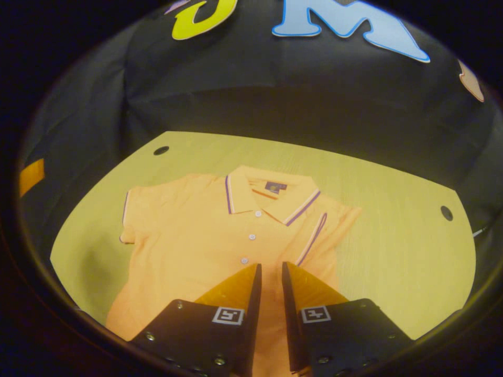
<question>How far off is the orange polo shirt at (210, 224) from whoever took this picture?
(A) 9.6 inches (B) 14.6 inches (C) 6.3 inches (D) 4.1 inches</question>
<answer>(A)</answer>
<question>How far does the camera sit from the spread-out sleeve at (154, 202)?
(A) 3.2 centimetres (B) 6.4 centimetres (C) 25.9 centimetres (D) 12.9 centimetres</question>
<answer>(C)</answer>
